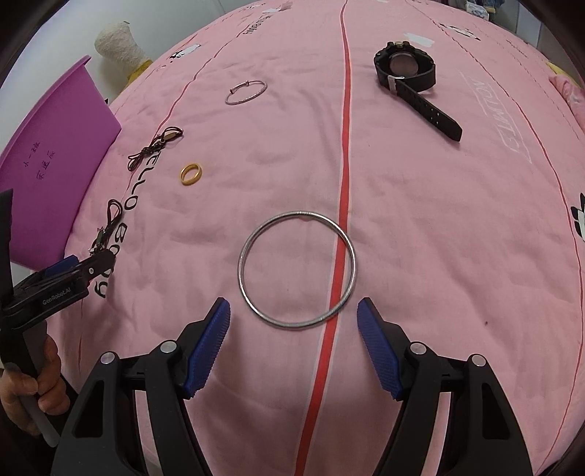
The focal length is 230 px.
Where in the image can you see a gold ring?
(191, 174)

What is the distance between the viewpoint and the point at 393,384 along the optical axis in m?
0.063

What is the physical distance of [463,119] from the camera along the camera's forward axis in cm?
14.1

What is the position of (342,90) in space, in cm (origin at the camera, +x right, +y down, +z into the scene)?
(4.8, -16.0, 18.1)

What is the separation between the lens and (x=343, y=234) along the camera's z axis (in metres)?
0.131

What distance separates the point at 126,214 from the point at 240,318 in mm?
177

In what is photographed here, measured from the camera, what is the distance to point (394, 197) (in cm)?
13.2

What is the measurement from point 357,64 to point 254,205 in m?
0.223

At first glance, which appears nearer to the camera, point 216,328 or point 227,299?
point 216,328

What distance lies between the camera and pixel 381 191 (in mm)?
135

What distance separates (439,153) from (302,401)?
19.2 cm

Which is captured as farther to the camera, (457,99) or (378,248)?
(457,99)

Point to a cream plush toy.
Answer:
(117, 42)

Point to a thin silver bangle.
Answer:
(245, 92)

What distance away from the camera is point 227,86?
0.230 metres

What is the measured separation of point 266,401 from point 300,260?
0.283 feet

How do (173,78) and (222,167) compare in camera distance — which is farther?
(173,78)

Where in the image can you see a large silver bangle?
(296, 269)

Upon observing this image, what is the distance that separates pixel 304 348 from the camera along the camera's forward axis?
0.115 m

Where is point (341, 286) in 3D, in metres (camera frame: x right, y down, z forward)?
(0.026, 0.020, 0.122)

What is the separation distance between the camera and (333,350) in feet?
0.364

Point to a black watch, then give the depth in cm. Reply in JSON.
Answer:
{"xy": [406, 71], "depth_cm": 16.3}
